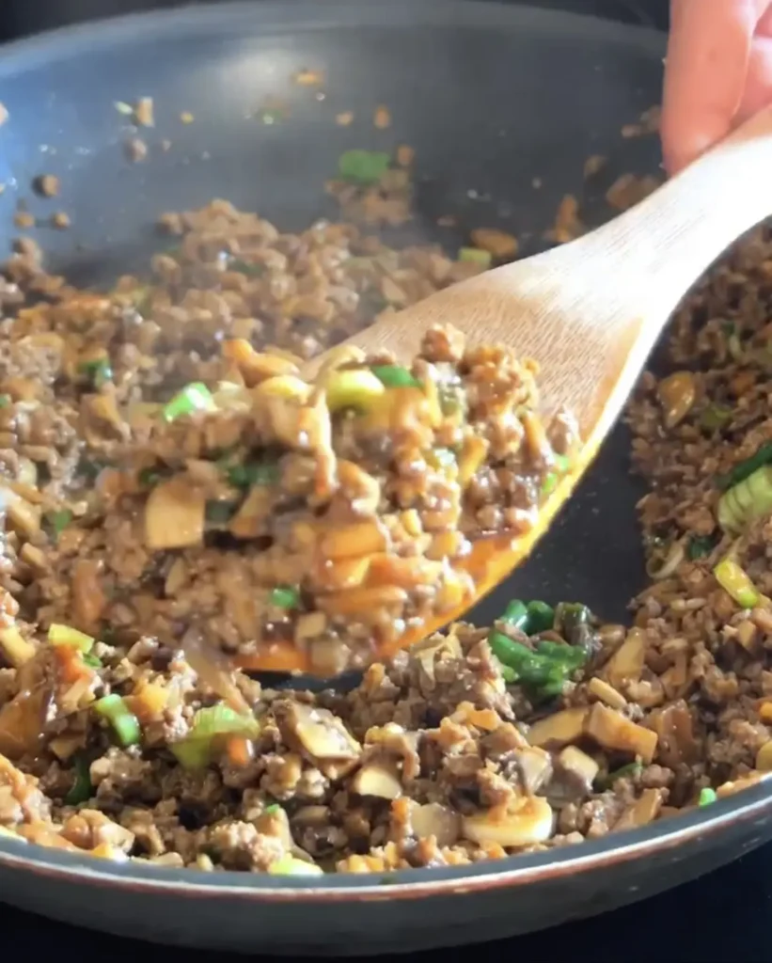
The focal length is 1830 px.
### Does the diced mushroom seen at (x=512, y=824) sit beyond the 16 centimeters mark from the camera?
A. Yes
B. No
A.

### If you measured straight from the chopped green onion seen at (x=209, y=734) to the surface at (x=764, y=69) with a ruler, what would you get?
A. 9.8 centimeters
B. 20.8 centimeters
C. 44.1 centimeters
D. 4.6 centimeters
B.

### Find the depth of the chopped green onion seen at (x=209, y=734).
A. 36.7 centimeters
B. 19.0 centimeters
A.

